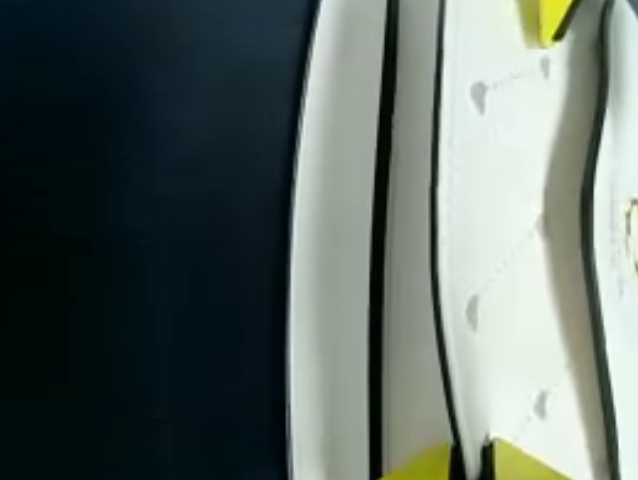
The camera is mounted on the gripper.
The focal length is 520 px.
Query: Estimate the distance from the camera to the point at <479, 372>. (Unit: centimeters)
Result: 10.3 centimeters
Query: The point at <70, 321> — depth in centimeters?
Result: 11.0 centimeters
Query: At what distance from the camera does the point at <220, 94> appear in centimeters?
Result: 13.6 centimeters
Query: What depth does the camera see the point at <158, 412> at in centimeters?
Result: 11.8 centimeters
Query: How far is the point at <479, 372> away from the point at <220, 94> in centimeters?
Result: 9.6 centimeters
